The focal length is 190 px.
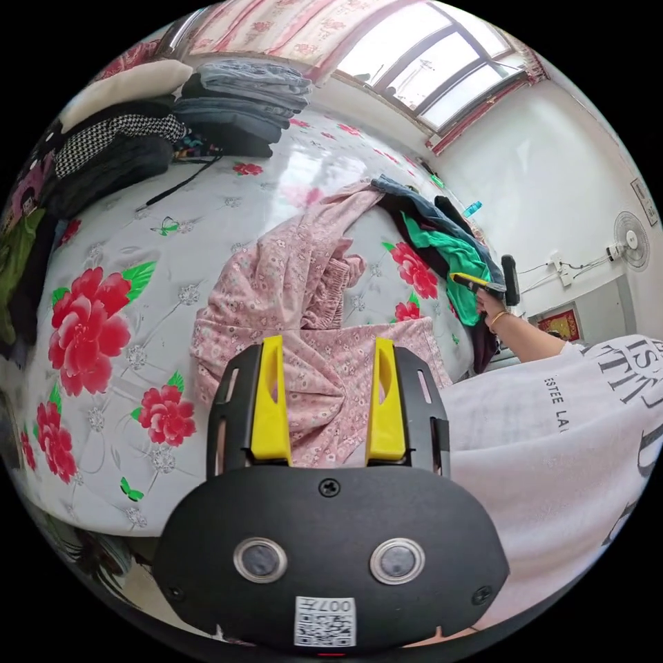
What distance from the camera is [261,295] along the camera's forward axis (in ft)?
0.639

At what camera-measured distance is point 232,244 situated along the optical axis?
268 mm

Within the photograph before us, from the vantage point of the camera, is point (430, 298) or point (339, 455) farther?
point (430, 298)

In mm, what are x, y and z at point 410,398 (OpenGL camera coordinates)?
(34, -27, -80)

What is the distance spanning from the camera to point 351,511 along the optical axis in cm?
4.0

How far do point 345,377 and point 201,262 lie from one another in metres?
0.280

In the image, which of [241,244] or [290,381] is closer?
[290,381]

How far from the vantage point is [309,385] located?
217mm

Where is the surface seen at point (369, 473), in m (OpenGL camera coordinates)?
(0.011, -0.041, -0.049)

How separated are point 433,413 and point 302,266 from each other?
0.216 m

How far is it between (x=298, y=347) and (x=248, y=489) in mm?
185

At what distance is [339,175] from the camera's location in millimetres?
498

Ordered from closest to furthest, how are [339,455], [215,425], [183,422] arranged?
1. [215,425]
2. [183,422]
3. [339,455]

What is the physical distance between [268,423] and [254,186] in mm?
469

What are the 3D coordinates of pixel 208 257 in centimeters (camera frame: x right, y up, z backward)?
(-18.8, 11.9, -24.3)

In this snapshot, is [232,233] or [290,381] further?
[232,233]

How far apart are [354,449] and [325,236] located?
317 millimetres

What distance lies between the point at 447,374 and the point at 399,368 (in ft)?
1.301

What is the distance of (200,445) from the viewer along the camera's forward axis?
173mm

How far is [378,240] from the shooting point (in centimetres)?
45.1

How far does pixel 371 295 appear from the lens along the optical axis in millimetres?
373

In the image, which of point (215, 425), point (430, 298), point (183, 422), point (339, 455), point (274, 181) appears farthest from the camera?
point (430, 298)

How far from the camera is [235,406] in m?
0.073
